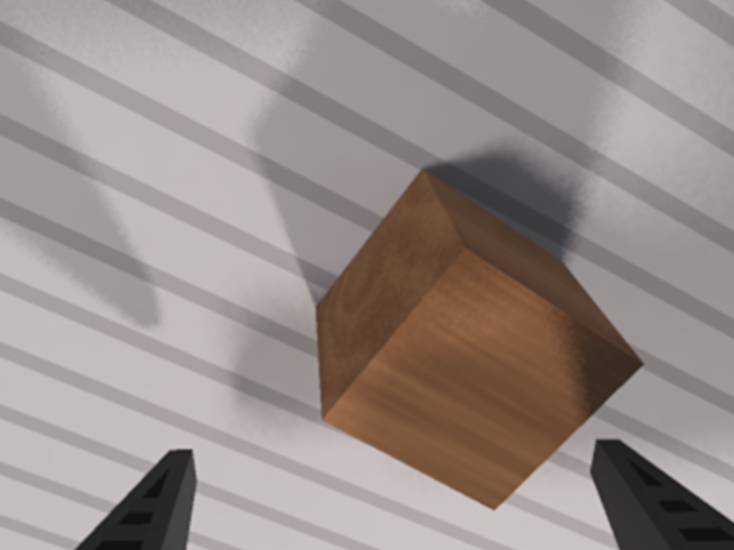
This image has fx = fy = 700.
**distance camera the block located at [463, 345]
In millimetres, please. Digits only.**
93

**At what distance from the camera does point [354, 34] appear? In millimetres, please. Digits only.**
104

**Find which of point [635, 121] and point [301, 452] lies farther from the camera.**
point [301, 452]

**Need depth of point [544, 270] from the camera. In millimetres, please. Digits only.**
108

